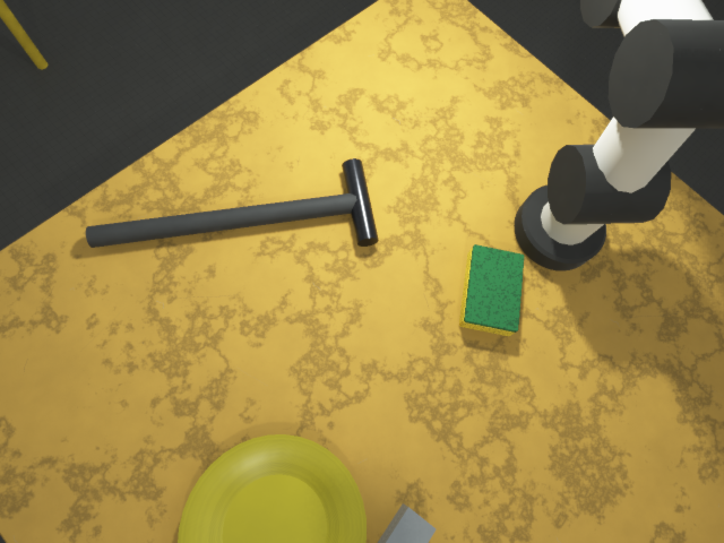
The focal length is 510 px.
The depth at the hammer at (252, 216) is 60.5 centimeters.
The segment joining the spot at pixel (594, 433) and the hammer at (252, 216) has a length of 47.1 centimeters.
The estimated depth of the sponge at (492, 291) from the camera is 59.3 centimeters.
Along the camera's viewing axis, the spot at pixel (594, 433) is 57.5 centimeters out.
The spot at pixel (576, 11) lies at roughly 163.8 centimeters from the camera.
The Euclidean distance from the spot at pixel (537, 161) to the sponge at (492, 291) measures 22.0 centimeters.
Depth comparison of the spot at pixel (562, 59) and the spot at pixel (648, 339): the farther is the spot at pixel (562, 59).
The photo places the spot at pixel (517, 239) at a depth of 64.2 centimeters.
